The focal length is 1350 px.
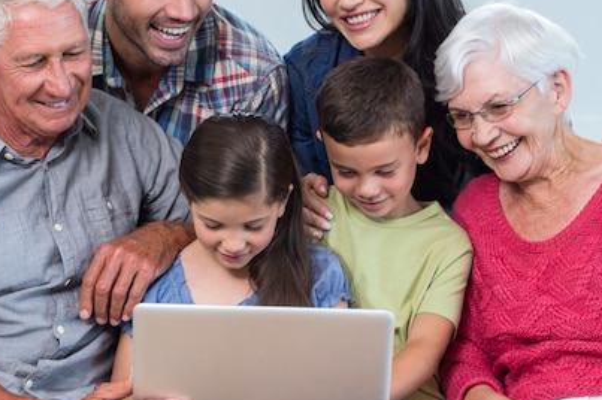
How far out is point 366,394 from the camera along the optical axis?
80.1 inches

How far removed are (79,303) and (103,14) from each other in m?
0.78

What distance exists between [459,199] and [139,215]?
0.60 metres

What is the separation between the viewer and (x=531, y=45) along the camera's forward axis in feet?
7.48

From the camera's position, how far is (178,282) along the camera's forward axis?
2326mm

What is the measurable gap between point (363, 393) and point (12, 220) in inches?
27.4

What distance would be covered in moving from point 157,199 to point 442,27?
0.68 meters

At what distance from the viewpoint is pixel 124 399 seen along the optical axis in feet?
7.38

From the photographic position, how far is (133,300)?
2299 millimetres

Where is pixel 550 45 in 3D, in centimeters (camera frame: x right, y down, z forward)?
(42, -26, 229)

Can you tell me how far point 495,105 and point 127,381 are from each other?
2.51 ft

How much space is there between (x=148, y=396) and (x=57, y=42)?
61 centimetres

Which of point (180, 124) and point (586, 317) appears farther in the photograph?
point (180, 124)

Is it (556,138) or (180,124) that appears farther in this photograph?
(180,124)

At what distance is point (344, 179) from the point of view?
2.38 metres

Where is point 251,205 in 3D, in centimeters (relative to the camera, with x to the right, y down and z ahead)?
(-8, 1, 220)

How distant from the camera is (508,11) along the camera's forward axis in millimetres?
2336

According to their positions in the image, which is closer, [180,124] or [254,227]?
[254,227]

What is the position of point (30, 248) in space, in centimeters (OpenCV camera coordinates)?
(-47, 8, 231)

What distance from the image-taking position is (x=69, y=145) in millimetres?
2406

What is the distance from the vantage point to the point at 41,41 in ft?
7.27
